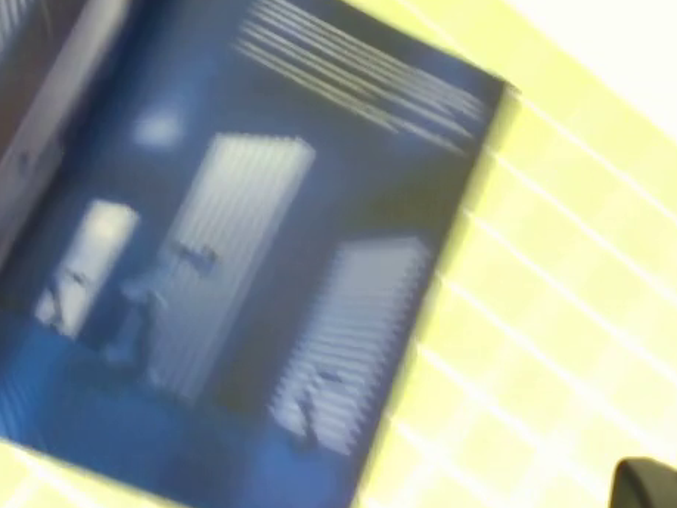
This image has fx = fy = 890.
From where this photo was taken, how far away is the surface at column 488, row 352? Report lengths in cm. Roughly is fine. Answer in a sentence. In this image, the depth of the surface at column 488, row 352 is roughly 49 cm.
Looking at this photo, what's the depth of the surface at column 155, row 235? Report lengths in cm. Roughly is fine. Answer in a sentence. The estimated depth of the surface at column 155, row 235 from the camera is 44 cm.
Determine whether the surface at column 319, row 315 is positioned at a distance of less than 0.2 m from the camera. no
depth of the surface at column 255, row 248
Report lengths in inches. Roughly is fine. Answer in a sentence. The range from the camera to the surface at column 255, row 248 is 18 in.
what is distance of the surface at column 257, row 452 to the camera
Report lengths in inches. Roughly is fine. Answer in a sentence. From the viewpoint of this photo, the surface at column 257, row 452 is 17 in away.
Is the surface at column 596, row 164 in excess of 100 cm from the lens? no
